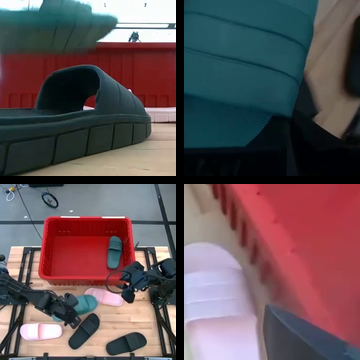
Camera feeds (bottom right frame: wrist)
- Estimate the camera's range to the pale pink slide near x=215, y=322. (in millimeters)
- Around 438 mm
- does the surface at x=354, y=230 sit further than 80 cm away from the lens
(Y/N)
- N
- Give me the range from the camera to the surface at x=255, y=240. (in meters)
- Around 0.391 m
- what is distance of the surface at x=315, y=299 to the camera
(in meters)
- Around 0.263 m
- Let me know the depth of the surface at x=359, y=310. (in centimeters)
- Around 47.0 cm
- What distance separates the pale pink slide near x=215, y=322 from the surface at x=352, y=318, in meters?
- Around 0.185 m
